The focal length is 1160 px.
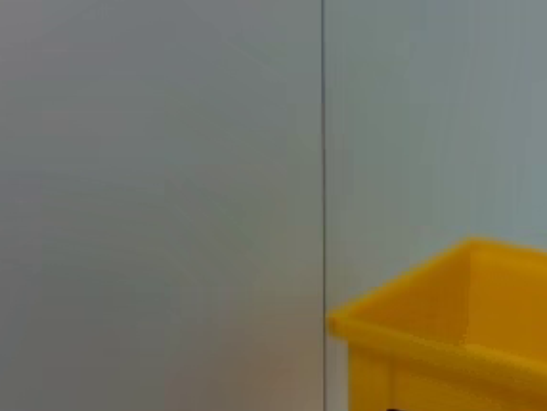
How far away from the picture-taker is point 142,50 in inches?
20.10

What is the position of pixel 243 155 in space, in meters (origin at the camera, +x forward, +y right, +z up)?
(0.580, -0.015, 0.025)

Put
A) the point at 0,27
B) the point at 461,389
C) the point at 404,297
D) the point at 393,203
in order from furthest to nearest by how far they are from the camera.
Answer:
the point at 393,203 > the point at 404,297 > the point at 461,389 > the point at 0,27

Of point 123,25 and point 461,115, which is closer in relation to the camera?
point 123,25

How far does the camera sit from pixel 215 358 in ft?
1.930

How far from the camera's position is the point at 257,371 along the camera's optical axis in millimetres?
620

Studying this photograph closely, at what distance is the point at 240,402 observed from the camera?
61.4 cm

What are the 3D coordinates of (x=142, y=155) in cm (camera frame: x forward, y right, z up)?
(52.1, -5.8, 2.2)

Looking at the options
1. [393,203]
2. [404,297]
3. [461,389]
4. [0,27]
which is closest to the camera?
[0,27]

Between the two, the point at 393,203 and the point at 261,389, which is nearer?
the point at 261,389

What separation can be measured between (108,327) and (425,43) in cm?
29.2

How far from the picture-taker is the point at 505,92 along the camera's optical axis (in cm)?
81.0

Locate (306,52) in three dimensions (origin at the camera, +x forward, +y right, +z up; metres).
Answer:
(0.610, 0.017, 0.079)

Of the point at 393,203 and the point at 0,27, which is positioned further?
the point at 393,203

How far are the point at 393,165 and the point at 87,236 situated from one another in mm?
253

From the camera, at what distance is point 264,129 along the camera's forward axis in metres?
0.591

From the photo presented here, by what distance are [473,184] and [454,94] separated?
7.4cm

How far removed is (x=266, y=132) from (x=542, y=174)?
35.9cm

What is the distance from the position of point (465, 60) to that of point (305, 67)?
0.590ft

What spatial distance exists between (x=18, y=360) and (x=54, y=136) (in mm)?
94

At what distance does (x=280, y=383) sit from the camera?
64.1 cm

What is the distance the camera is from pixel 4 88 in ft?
1.488

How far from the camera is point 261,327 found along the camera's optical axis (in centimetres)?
61.7
